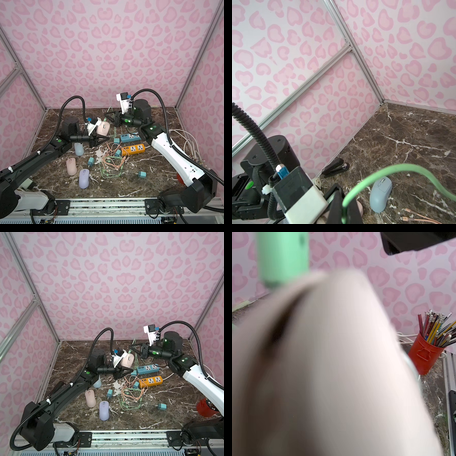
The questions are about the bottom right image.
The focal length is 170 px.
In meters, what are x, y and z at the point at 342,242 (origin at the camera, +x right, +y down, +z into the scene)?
(0.000, -0.342, 0.649)

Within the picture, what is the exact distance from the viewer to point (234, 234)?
0.567 metres

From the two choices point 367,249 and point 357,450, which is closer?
point 357,450

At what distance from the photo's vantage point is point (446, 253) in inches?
20.58

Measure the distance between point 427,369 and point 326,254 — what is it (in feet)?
1.791

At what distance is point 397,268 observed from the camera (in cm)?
61.1

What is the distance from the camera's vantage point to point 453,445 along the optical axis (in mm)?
374

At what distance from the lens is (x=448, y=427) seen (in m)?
0.410

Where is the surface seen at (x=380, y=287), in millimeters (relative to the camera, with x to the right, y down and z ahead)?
(147, -207, 671)

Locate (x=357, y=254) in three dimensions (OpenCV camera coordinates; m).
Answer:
(0.057, -0.305, 0.648)

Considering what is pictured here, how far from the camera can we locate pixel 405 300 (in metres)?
0.652

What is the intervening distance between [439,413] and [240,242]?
0.749 m

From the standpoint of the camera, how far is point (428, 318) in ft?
1.486

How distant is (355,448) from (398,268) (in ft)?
2.141

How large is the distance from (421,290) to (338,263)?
33.2 centimetres

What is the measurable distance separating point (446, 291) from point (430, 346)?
239mm

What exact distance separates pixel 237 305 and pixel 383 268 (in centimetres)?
50.7

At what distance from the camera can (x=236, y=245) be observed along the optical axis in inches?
22.97

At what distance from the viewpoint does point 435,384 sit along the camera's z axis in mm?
518
